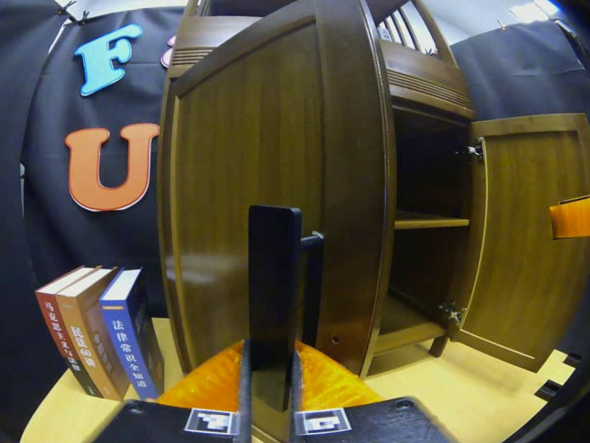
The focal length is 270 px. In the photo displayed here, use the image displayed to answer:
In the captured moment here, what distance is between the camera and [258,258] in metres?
0.110

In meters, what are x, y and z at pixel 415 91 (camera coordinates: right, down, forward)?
(0.205, -0.243, 0.355)

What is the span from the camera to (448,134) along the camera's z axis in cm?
46.5

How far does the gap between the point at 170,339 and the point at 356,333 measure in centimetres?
61.8

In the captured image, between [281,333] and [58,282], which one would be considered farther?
[58,282]

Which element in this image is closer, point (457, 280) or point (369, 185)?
point (369, 185)

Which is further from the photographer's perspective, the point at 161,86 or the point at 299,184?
the point at 161,86

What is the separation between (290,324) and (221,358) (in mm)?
41

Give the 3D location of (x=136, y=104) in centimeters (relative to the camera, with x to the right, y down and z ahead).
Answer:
(-47.7, -41.6, 62.4)

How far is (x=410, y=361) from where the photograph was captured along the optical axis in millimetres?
483

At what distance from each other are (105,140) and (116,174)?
0.132 m

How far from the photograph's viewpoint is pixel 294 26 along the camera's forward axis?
12.8cm

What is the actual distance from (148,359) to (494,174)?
699 mm

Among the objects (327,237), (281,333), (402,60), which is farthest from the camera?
(402,60)

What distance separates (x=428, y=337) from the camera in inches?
18.07

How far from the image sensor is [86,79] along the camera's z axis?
0.534 meters

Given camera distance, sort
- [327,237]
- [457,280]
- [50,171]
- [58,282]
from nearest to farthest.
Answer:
[327,237] → [58,282] → [457,280] → [50,171]

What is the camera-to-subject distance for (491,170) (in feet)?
1.224

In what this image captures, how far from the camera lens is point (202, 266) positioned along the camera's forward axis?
0.242 m

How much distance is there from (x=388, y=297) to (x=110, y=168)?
0.922 metres

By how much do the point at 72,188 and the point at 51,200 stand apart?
0.091 meters

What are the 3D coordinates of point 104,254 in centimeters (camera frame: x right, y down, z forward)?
(-57.6, 11.1, 64.0)

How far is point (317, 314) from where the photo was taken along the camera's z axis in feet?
0.455
